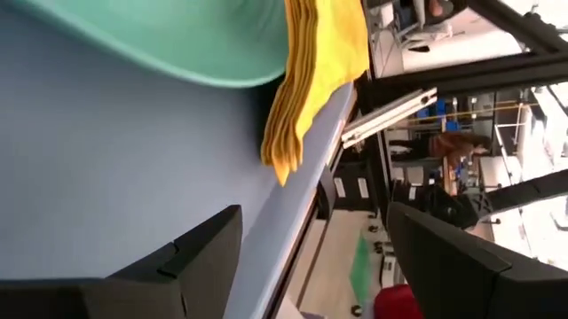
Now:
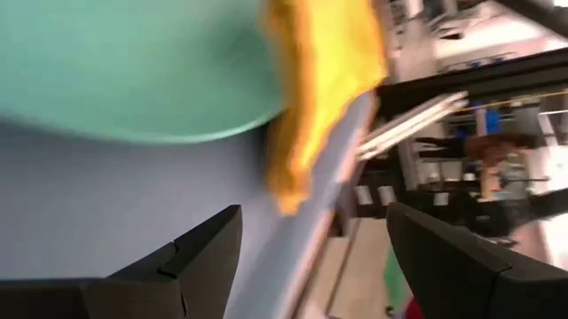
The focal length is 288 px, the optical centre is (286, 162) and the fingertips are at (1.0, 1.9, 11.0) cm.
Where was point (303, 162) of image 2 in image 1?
[297, 130]
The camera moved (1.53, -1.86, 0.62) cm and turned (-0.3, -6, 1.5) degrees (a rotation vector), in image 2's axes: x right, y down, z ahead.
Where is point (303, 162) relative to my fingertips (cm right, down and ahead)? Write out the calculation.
In image 1: (297, 130)
Lens distortion: small
With the camera's turn undone = (297, 130) rotated by (0.3, 6, -1.5) degrees = (327, 127)
Shift in y = 127 - 162 = -35 px
Pixels from centre = 127 - 162 = -35 px
Depth = (focal length * move down - pixels from centre * move ahead) / shift = (288 * (-1.86) - (-35) * 0.62) / (-35) = (-535.68 - (-21.7)) / (-35) = -513.98 / (-35) = 14.7 cm
Right of the camera = (x - centre x) * depth / focal length = (303 - 286) * 14.7 / 288 = 0.9 cm
Down from the camera = (y - centre y) * depth / focal length = (162 - 162) * 14.7 / 288 = 0.0 cm
Offset = (right, down, depth) - fingertips = (0.9, 0.0, 14.7) - (1.0, 1.9, 11.0) = (-0.1, -1.9, 3.7) cm
Would the fingertips close on that exact spot? no
